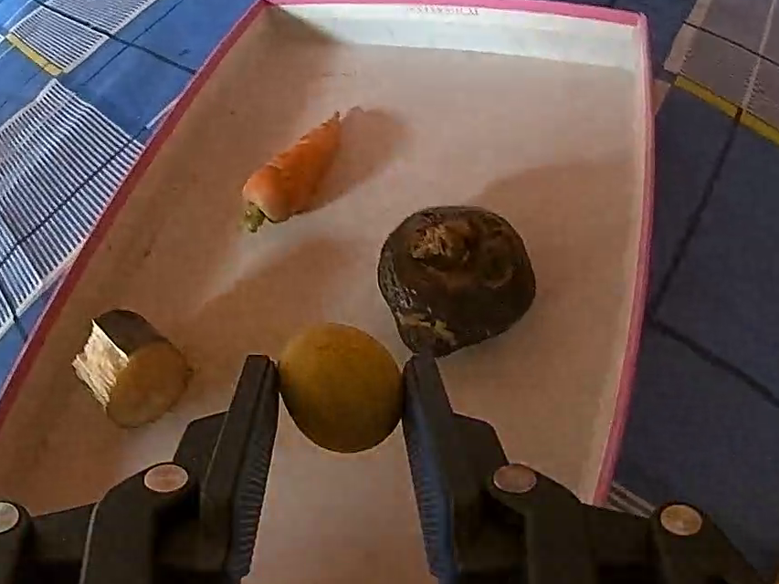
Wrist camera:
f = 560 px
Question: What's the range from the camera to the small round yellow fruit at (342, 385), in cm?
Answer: The depth is 10.5 cm.

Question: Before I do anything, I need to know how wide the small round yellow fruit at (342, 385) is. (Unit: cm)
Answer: About 2.4 cm, judging by the image.

